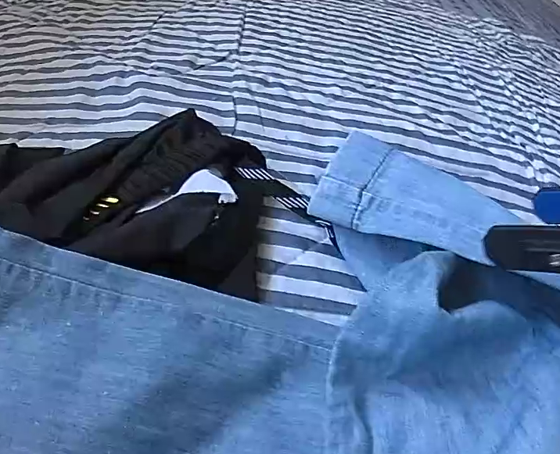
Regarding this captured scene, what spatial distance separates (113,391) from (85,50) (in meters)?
0.394

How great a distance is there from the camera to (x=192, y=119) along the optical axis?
1.086 ft

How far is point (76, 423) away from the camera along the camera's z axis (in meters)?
0.160

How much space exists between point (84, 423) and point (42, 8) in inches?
22.81

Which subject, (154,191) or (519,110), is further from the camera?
(519,110)

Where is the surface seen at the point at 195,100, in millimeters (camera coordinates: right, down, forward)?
(-67, -108, 386)

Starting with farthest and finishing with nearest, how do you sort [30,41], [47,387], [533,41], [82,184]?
[533,41], [30,41], [82,184], [47,387]

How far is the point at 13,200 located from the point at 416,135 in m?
0.311

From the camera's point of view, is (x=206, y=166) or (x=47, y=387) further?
(x=206, y=166)

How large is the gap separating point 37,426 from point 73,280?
6.6 cm

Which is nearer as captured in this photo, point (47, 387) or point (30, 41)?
point (47, 387)

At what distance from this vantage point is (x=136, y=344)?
18.5 cm

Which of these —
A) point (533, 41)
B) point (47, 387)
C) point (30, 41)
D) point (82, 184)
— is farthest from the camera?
point (533, 41)

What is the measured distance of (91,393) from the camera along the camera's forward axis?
0.556ft

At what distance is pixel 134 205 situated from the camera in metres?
0.266

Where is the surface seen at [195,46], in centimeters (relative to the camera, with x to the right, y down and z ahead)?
(-8.2, -19.2, 47.0)

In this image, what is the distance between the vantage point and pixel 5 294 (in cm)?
18.8

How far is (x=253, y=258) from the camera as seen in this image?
11.08 inches

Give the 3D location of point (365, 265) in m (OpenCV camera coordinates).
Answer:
(0.050, 0.021, 0.278)

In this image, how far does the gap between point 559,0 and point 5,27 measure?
174.7cm

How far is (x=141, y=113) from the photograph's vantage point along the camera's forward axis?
36.6 centimetres

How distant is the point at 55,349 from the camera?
0.586 ft

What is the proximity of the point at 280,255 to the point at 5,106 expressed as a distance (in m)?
0.287
